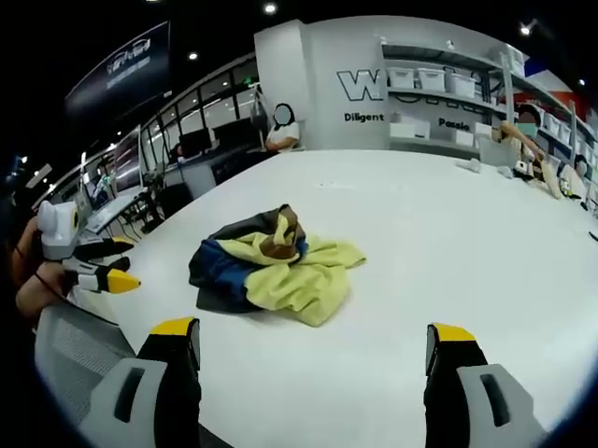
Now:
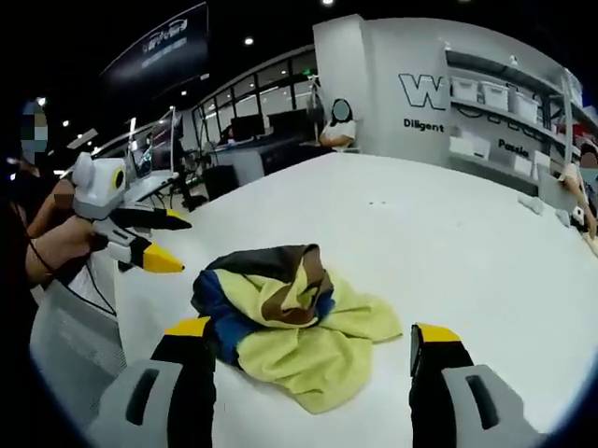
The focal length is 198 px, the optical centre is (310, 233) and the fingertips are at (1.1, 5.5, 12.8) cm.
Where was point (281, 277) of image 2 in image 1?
[265, 232]
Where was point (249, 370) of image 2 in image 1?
[256, 300]
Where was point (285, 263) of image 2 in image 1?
[265, 223]
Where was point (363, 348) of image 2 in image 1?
[339, 271]
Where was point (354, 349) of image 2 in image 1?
[332, 271]
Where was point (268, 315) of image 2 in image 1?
[265, 250]
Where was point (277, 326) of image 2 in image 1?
[271, 262]
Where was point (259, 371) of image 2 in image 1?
[266, 296]
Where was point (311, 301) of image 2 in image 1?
[292, 242]
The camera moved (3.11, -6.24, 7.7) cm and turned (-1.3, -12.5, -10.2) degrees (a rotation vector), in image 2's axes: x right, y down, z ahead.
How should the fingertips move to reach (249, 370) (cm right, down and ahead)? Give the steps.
In image 1: (256, 300)
Lens distortion: too large to triangulate
Depth ≈ 14.2 cm
Right of the camera ≈ -5.6 cm
Down from the camera ≈ 12.4 cm
Offset = (right, down, depth) − fingertips = (-5.6, 12.4, 14.2) − (1.1, 5.5, 12.8) = (-6.7, 6.9, 1.4) cm
If I closed now, would that point be between the fingertips? no
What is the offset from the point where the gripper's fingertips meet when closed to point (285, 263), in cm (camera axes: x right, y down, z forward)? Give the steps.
In image 1: (265, 223)
Lens distortion: small
Without the rotation = (265, 223) rotated by (1.3, 12.5, 10.2) degrees = (311, 215)
Disparity in y = 215 − 263 = -48 px
Pixels from centre = 215 − 233 = -18 px
Depth = (focal length × move down − pixels from centre × move ahead) ÷ disparity = (198 × (-6.24) − (-18) × 7.7) ÷ (-48) = (-1235.52 − (-138.6)) ÷ (-48) = -1096.92 ÷ (-48) = 22.9 cm
Right of the camera = (x − centre x) × depth ÷ focal length = (285 − 310) × 22.9 ÷ 198 = -2.9 cm
Down from the camera = (y − centre y) × depth ÷ focal length = (263 − 233) × 22.9 ÷ 198 = 3.5 cm
Offset = (right, down, depth) − fingertips = (-2.9, 3.5, 22.9) − (1.1, 5.5, 12.8) = (-4.0, -2.0, 10.1) cm
If I closed now, would that point be between the fingertips? no
